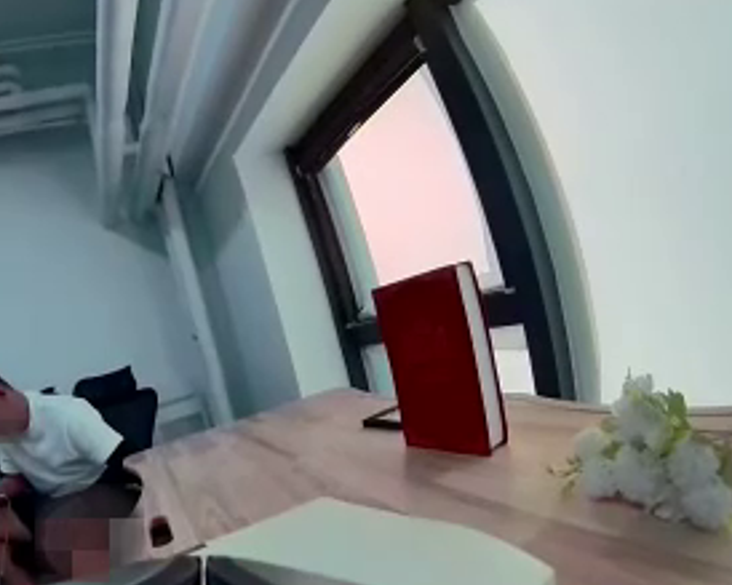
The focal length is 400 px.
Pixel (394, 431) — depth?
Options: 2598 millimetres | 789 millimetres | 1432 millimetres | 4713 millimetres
789 millimetres
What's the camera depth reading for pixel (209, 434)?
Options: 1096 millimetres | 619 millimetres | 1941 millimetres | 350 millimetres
1096 millimetres
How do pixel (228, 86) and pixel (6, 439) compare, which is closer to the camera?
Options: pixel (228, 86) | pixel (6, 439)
pixel (6, 439)
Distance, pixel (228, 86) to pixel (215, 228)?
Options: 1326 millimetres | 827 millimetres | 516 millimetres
827 millimetres
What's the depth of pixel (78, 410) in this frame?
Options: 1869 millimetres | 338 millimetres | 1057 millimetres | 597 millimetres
1057 millimetres
